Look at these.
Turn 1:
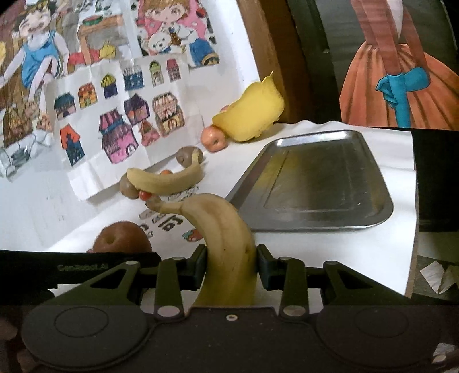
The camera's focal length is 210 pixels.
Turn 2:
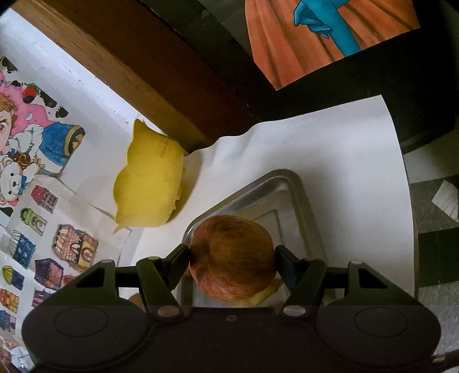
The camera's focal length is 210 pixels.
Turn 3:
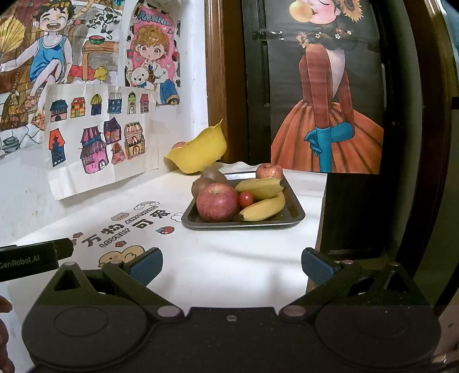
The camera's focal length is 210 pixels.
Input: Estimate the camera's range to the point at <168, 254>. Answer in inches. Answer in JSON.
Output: {"estimate_in": 11.0}
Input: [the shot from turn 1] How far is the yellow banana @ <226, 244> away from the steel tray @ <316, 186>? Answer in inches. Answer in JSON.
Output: {"estimate_in": 7.6}
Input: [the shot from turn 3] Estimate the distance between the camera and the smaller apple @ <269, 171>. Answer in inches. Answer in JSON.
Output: {"estimate_in": 18.4}
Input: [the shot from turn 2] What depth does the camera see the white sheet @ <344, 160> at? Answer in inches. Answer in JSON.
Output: {"estimate_in": 9.0}
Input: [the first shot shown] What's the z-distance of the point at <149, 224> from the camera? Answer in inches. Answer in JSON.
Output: {"estimate_in": 12.1}
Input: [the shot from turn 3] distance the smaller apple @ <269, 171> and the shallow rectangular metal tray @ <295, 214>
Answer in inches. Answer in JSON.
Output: {"estimate_in": 5.8}
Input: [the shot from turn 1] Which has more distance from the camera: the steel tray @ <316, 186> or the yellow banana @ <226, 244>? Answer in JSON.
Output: {"estimate": "steel tray"}
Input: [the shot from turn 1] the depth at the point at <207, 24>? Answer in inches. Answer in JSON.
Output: {"estimate_in": 19.6}
